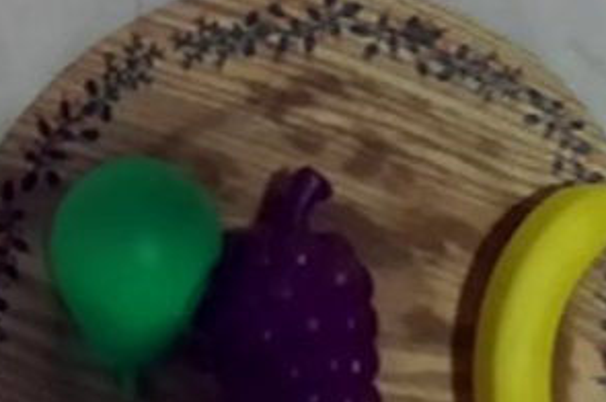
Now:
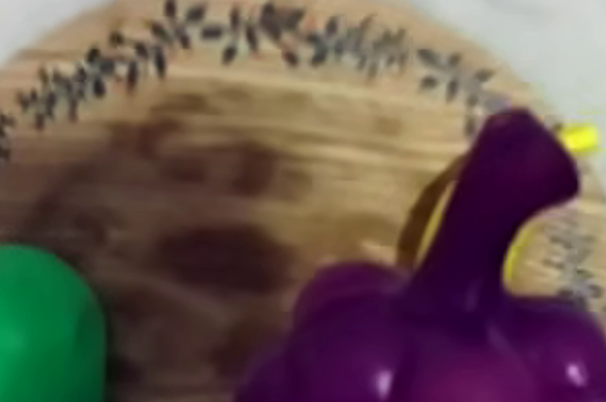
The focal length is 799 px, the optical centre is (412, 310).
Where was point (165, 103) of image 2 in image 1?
[304, 77]
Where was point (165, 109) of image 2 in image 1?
[303, 82]
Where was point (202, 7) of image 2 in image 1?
[356, 6]
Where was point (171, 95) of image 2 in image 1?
[312, 71]
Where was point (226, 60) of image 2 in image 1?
[367, 55]
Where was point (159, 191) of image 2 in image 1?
[278, 153]
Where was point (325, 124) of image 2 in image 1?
[437, 131]
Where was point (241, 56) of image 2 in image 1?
[380, 55]
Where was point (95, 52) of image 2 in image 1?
[254, 17]
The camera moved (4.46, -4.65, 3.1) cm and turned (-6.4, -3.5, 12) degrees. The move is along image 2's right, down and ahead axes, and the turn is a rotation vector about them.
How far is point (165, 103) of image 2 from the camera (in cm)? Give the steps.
Same point in image 1: (304, 77)
Lens distortion: too large to triangulate
Depth by eye: about 28.6 cm
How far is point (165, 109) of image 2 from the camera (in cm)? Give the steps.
Same point in image 1: (303, 82)
Lens distortion: too large to triangulate
Depth by eye: about 28.7 cm
